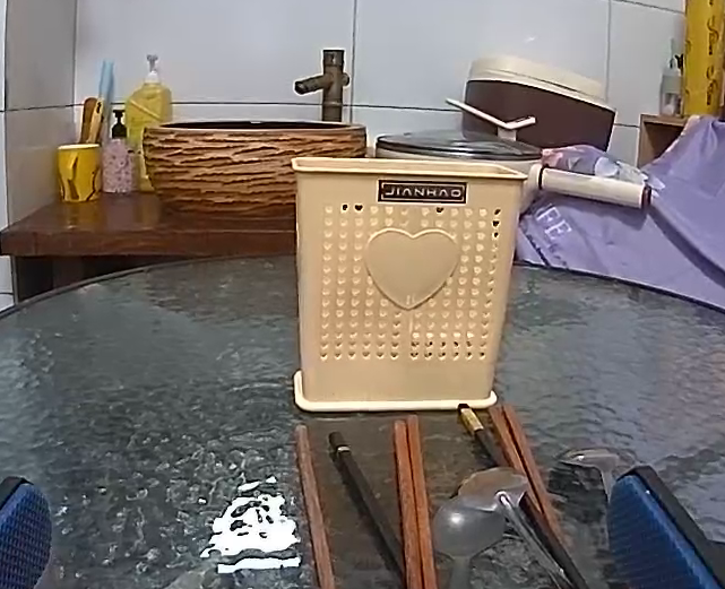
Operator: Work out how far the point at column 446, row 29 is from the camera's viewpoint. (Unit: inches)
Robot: roughly 55 inches
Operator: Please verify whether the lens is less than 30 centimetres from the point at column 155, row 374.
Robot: nope
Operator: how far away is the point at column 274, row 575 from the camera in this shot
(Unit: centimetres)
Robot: roughly 28 centimetres
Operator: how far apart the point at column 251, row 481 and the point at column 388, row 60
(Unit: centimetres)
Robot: roughly 121 centimetres
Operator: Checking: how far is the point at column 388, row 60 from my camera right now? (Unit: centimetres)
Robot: roughly 140 centimetres
